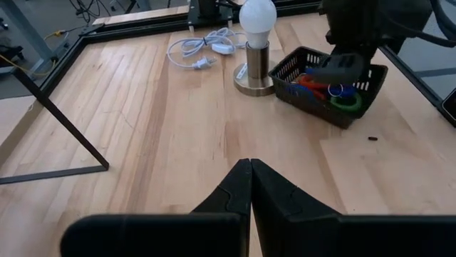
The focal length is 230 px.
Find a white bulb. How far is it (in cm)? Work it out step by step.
Location: (258, 11)
Endpoints: (241, 24), (273, 24)
Apparent size = 273 - 241 = 32 px
True size ≈ 5.1 cm
Depth = focal length * true size / apparent size = 230 * 5.1 / 32 = 36.7 cm
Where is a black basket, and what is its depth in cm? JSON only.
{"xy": [304, 58], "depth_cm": 41.9}
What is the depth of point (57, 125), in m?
0.440
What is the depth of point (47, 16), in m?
3.111
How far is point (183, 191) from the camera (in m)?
0.316
